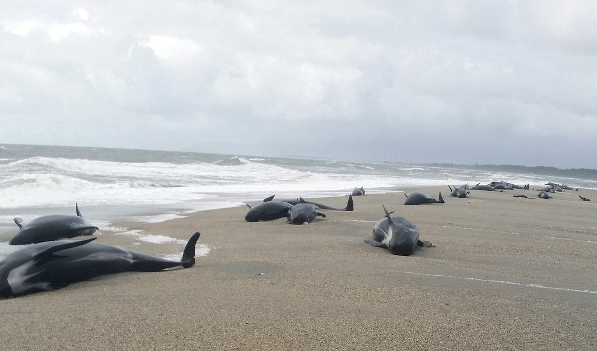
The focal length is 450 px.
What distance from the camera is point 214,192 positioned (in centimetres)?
1741

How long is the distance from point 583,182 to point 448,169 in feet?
87.6

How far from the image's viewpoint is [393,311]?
3314mm

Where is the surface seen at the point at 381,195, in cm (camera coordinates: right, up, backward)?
(319, -77, -1720)

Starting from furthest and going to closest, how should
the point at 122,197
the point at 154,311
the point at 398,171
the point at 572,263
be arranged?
the point at 398,171
the point at 122,197
the point at 572,263
the point at 154,311

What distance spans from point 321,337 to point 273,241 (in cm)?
401

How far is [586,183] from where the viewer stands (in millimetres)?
45969

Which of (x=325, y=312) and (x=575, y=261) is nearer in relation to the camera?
(x=325, y=312)

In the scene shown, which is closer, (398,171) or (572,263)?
(572,263)

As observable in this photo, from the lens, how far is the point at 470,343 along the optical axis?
271 centimetres

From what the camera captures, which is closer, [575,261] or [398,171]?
[575,261]

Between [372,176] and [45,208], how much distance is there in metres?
28.1

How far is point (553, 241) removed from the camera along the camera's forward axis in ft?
23.4

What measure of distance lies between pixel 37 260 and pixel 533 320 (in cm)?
414

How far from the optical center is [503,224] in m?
8.69

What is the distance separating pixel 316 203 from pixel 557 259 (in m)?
6.79

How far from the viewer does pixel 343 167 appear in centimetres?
5669

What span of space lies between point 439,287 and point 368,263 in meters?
1.18

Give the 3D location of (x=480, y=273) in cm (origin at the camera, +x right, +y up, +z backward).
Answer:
(196, -105, -482)

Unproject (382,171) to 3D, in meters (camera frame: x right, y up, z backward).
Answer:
(9.72, 0.51, -52.00)

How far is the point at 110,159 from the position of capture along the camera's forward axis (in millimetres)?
48469

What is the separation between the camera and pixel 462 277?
4.55 m

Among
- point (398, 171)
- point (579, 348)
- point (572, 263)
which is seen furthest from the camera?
point (398, 171)
